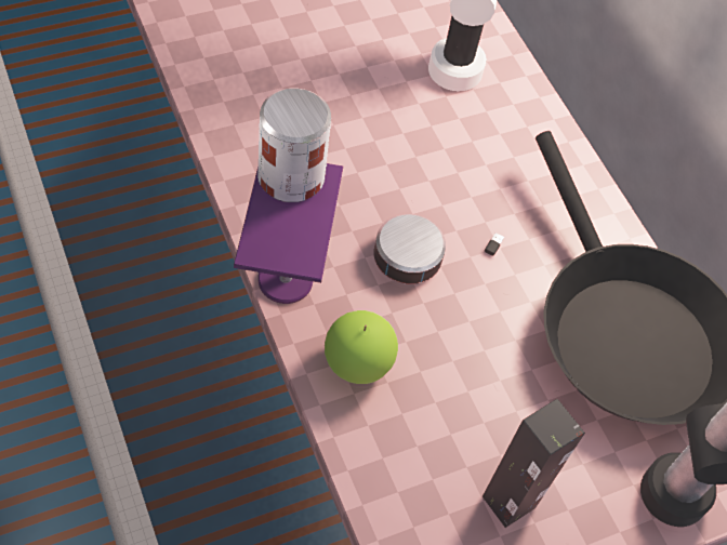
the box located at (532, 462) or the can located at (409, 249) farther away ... can
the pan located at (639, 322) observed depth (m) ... 1.31
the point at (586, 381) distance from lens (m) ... 1.26
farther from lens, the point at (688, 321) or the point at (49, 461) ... point at (49, 461)
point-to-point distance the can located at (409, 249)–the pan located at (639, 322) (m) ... 0.29
